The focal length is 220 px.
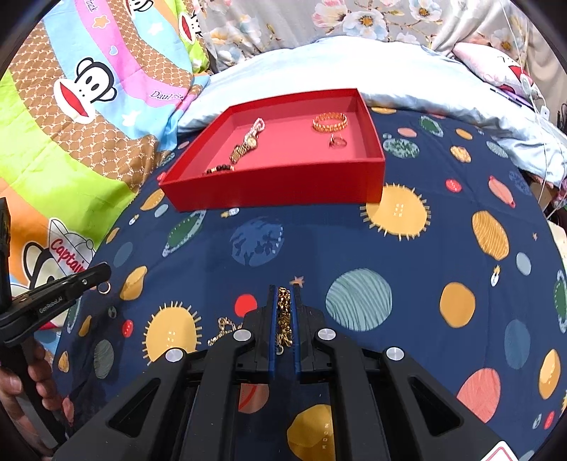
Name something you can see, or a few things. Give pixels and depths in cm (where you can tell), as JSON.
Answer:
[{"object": "gold chain necklace", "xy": [284, 319]}, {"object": "gold bangle", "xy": [330, 121]}, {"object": "red tray", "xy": [276, 193], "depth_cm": 20.9}, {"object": "small gold ring", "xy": [104, 288]}, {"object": "pale blue pillow", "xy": [354, 67], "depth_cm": 45.2}, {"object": "gold watch", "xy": [245, 147], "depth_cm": 30.8}]

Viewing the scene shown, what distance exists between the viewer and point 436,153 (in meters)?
0.227

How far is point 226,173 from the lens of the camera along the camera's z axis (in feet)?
0.643

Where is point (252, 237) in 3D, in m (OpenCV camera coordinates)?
(-0.030, -0.001, 0.200)

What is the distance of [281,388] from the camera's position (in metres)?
0.124

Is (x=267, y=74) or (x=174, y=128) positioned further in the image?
(x=267, y=74)

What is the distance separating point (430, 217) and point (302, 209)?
0.414ft

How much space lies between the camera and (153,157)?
1.261ft

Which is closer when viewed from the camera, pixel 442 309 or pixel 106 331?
pixel 442 309

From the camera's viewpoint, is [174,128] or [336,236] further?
[174,128]

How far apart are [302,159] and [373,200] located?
116 millimetres

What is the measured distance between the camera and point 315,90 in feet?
1.025

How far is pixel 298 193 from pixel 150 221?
21.6 cm

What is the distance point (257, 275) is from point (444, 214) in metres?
0.187

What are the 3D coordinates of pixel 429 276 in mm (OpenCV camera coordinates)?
(114, 30, 144)

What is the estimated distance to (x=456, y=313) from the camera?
12.0cm

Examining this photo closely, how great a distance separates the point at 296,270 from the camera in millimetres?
177

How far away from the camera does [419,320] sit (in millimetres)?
128
